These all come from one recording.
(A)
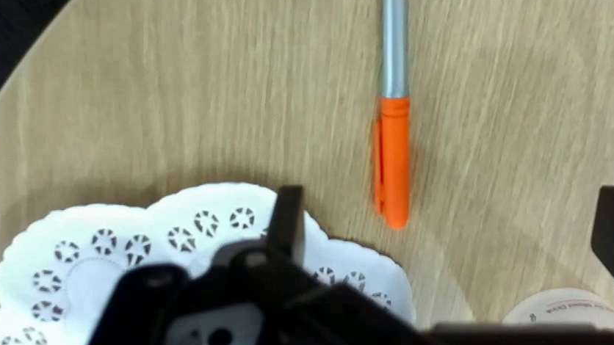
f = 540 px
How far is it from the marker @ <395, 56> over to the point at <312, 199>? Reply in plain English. Around 8.2 centimeters, point to point.
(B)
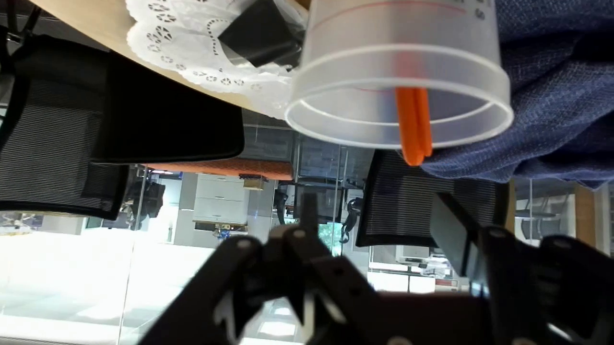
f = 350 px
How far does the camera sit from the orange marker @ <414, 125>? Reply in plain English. I'd say 15.5 centimeters.
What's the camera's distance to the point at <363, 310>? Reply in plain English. 7.9 centimeters.
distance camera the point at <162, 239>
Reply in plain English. Depth: 518.3 centimeters.
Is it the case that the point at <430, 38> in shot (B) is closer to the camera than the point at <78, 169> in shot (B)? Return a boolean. true
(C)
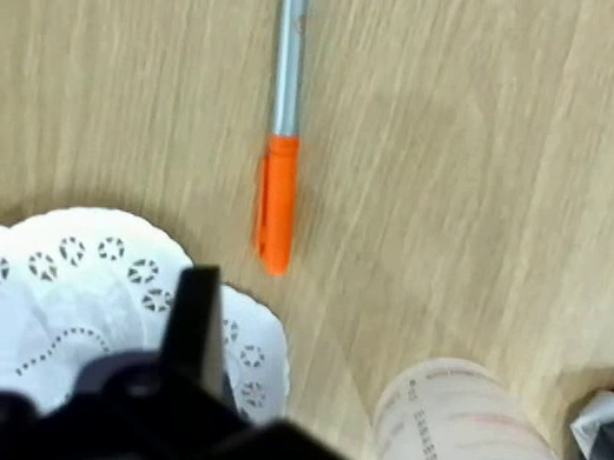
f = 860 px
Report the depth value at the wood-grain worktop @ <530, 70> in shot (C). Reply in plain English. Roughly 37.8 centimeters from the viewpoint.
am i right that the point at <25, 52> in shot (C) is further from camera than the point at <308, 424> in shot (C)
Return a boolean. false
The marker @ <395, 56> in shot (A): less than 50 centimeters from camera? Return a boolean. true
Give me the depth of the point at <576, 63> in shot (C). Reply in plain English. Around 37.8 centimeters.
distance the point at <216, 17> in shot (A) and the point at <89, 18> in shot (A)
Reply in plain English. Somewhere around 5.4 centimeters.
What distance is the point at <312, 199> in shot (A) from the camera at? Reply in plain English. The point at <312, 199> in shot (A) sits about 26.7 centimeters away.
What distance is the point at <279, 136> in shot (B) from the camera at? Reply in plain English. Close to 429.6 centimeters.
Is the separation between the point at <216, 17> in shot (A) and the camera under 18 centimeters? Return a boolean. false
